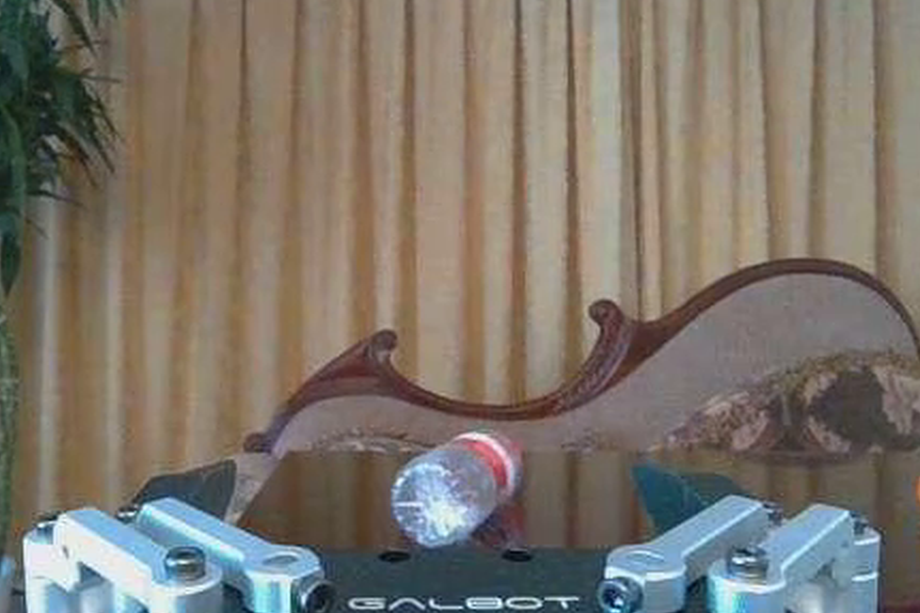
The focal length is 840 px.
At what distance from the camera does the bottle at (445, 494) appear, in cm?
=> Around 57.5cm.
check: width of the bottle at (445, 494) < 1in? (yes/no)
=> No.
